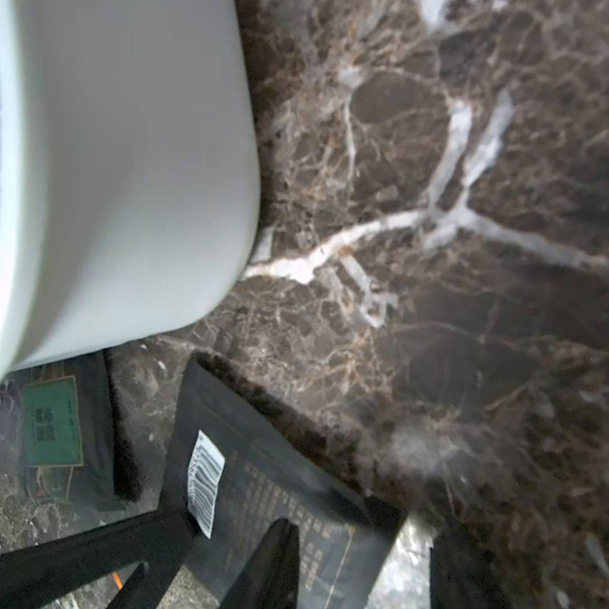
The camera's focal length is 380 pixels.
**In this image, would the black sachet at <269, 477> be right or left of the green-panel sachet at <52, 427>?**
right

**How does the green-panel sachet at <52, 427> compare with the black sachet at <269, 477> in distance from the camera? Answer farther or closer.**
farther

